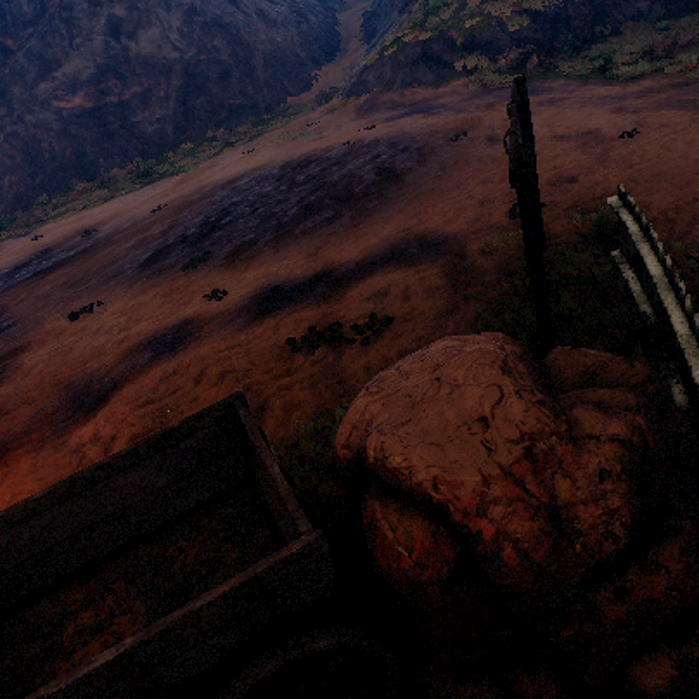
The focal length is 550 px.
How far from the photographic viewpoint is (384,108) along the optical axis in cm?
2089

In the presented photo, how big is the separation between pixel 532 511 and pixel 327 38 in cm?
3813

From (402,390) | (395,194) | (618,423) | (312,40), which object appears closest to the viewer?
(618,423)

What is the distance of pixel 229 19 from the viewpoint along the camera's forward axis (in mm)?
31005

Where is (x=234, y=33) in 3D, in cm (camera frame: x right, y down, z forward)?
(-652, -1779, 3039)

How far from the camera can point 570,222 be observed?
8.58 m

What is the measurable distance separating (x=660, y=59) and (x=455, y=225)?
10.1 meters

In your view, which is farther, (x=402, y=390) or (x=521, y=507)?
(x=402, y=390)

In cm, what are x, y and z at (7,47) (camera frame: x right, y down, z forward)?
(-1844, -1628, 2849)

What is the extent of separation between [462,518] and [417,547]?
0.33 meters

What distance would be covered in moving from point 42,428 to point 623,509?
7.82 meters

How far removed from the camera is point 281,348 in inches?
301

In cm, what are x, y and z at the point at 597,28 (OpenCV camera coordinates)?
(877, -1142, 1985)

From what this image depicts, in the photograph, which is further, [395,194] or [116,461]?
[395,194]

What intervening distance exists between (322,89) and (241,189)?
13064 millimetres

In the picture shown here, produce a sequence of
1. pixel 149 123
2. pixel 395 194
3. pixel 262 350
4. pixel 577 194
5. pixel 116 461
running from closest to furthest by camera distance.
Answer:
pixel 116 461 → pixel 262 350 → pixel 577 194 → pixel 395 194 → pixel 149 123

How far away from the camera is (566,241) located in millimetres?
8100

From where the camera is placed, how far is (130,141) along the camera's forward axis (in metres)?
26.9

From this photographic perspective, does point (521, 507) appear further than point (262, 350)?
No

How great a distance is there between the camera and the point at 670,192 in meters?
8.48

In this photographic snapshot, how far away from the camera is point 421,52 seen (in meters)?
21.6

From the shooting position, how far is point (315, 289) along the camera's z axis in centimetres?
912

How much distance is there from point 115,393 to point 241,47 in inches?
1112
